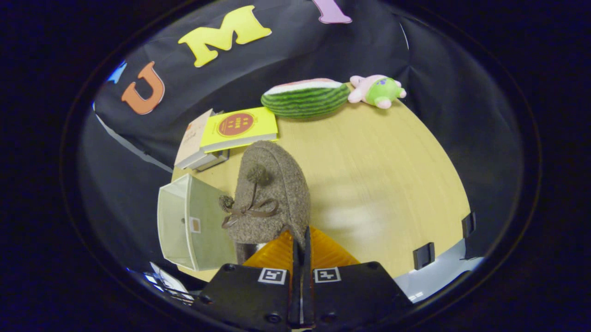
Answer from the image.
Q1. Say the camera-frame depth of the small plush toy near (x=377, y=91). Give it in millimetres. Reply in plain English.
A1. Depth: 368 millimeters.

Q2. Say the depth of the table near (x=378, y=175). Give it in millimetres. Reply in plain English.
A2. Depth: 345 millimeters.

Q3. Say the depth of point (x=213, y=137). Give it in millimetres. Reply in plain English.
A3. Depth: 435 millimeters.

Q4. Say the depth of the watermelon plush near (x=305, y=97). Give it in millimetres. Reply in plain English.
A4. Depth: 395 millimeters.

